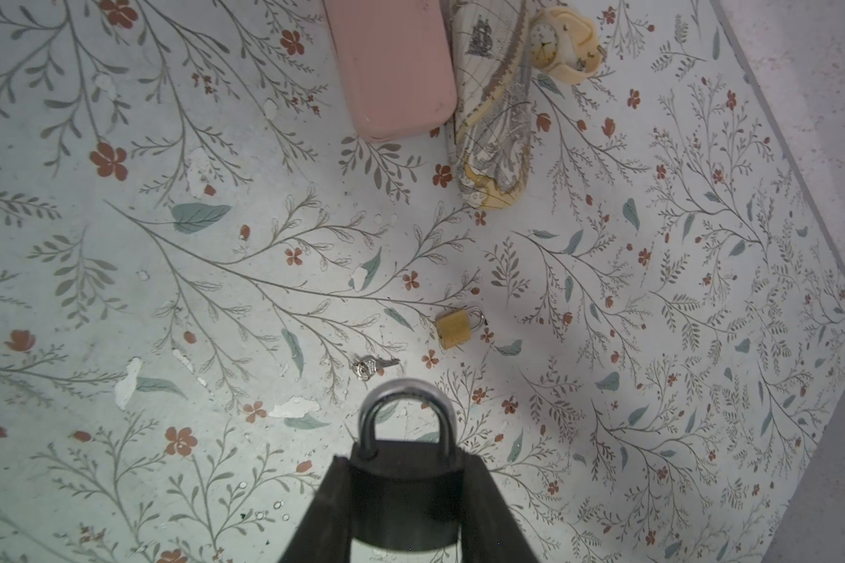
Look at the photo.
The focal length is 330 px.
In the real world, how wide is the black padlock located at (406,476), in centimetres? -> My estimate is 2.9 centimetres.
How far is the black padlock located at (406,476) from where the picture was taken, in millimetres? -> Roughly 80 millimetres from the viewpoint.
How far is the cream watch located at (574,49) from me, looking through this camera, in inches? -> I'd say 10.9 inches.
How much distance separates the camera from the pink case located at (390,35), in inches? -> It's roughly 7.8 inches from the lens.
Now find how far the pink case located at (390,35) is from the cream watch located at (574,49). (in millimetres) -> approx 176 millimetres
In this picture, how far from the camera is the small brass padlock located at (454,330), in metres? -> Its depth is about 0.259 metres.
